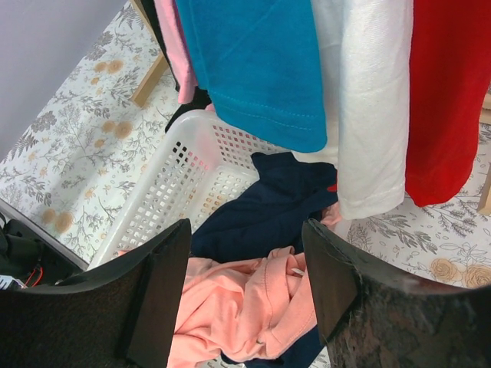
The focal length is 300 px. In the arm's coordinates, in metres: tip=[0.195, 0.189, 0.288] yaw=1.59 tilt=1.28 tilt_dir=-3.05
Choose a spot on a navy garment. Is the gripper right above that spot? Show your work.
Navy garment: at (259, 222)
Spot straight below the gripper: (289, 266)
Gap right in the picture ~ -0.051 m
Gap up in the picture ~ 0.074 m
Picture right, in the arm's axes = (cos(yaw), sin(yaw)) = (cos(1.59), sin(1.59)) = (-0.019, 1.000)
Picture up, in the arm's axes = (-sin(yaw), cos(yaw)) = (-1.000, -0.019)
Move = gap right * picture right + gap up * picture up = -0.051 * (-0.019, 1.000) + 0.074 * (-1.000, -0.019) = (-0.073, -0.052) m
New position = tip + move = (0.195, 0.189) + (-0.073, -0.052) = (0.122, 0.137) m
Distance to move = sqrt((-0.073)**2 + (-0.052)**2) = 0.090 m
Lined up (within 0.02 m)? 0.090 >= 0.02, so no
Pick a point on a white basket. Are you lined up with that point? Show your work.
White basket: at (200, 169)
Spot straight below the gripper: (289, 266)
Gap right in the picture ~ -0.146 m
Gap up in the picture ~ 0.171 m
Picture right, in the arm's axes = (cos(yaw), sin(yaw)) = (cos(1.59), sin(1.59)) = (-0.019, 1.000)
Picture up, in the arm's axes = (-sin(yaw), cos(yaw)) = (-1.000, -0.019)
Move = gap right * picture right + gap up * picture up = -0.146 * (-0.019, 1.000) + 0.171 * (-1.000, -0.019) = (-0.168, -0.149) m
New position = tip + move = (0.195, 0.189) + (-0.168, -0.149) = (0.027, 0.040) m
Distance to move = sqrt((-0.168)**2 + (-0.149)**2) = 0.225 m
Lined up (within 0.02 m)? 0.225 >= 0.02, so no
